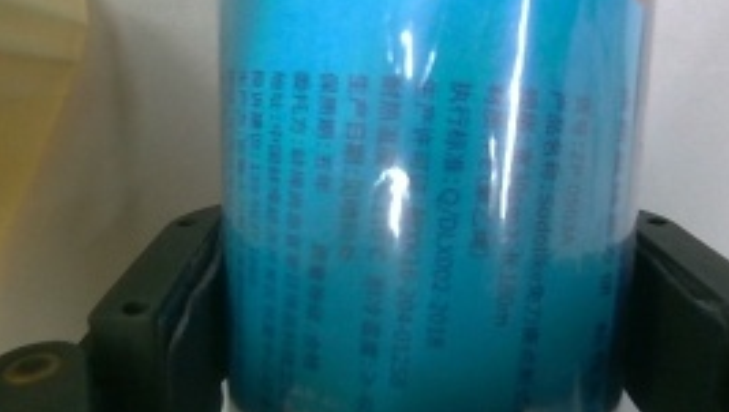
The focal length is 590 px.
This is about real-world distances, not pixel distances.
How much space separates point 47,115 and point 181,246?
0.181ft

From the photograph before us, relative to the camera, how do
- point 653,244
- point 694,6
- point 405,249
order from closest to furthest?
point 405,249 < point 653,244 < point 694,6

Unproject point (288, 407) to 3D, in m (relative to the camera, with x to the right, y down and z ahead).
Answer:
(-0.008, 0.021, 0.062)

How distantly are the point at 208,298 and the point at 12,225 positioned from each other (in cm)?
7.1

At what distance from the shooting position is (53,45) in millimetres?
106

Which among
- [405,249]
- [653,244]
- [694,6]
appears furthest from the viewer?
[694,6]

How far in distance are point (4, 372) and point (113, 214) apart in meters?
0.064

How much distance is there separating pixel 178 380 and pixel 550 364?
0.041m

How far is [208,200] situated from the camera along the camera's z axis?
122 mm

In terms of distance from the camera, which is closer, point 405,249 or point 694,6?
point 405,249

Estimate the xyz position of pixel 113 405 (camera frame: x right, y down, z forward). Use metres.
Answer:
(-0.029, 0.023, 0.067)

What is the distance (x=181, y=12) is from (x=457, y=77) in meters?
0.082

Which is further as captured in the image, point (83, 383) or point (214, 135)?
point (214, 135)

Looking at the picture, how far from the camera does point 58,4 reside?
0.340ft

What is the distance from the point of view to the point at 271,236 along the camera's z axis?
0.200ft

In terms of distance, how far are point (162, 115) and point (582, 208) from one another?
90 mm

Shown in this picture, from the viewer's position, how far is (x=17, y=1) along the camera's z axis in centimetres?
9.3

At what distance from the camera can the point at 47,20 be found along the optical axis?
10.2 centimetres

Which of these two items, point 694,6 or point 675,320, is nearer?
point 675,320

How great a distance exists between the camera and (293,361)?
0.062m

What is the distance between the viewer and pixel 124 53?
0.118 m

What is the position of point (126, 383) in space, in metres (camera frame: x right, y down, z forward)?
(-0.027, 0.020, 0.066)

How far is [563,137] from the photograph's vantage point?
2.18 inches
